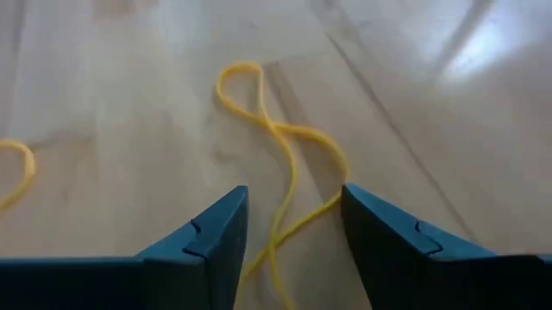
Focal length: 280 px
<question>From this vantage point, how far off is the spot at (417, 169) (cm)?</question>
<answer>12.3</answer>
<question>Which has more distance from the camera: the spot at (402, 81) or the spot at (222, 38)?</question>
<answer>spot at (222, 38)</answer>
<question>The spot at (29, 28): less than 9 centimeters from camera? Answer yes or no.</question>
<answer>No.</answer>
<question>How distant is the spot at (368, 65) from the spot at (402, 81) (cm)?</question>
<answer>2.0</answer>
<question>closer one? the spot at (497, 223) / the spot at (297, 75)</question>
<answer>spot at (497, 223)</answer>
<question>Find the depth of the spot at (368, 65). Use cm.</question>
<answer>15.7</answer>
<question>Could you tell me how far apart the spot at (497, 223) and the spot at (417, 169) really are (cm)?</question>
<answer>3.5</answer>
